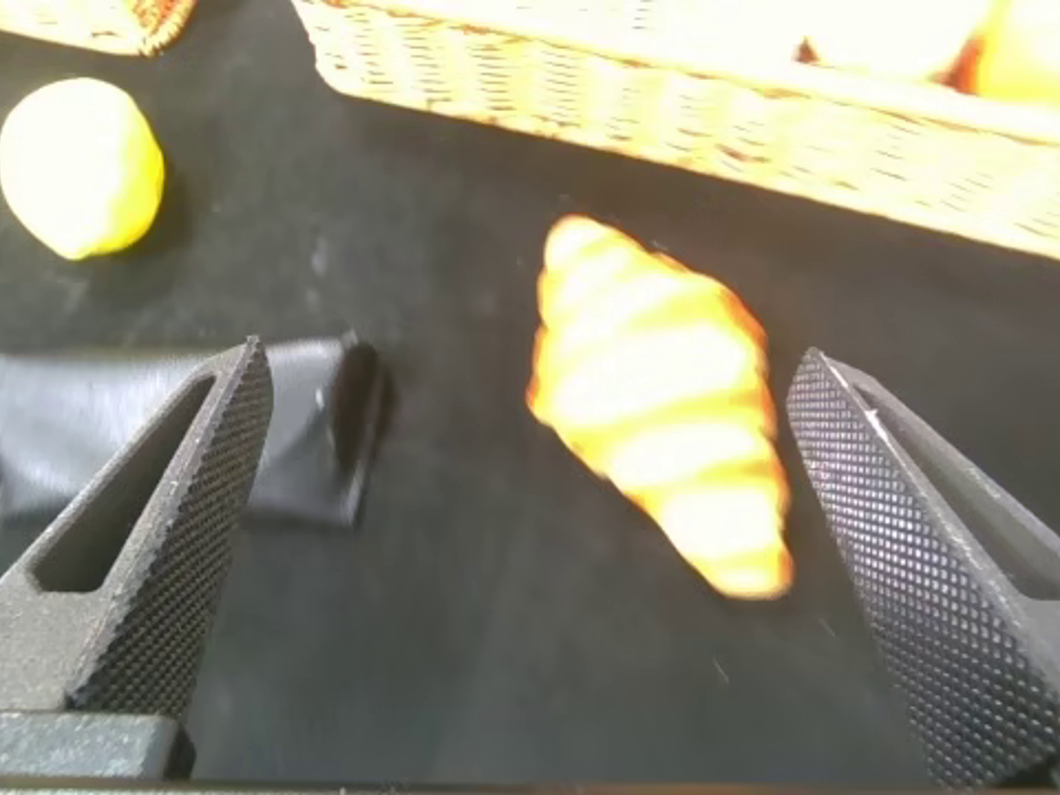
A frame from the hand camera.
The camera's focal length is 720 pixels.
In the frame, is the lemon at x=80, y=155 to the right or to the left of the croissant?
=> left
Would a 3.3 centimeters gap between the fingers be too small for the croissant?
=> yes
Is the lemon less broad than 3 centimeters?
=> no
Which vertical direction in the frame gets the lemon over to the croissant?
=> down
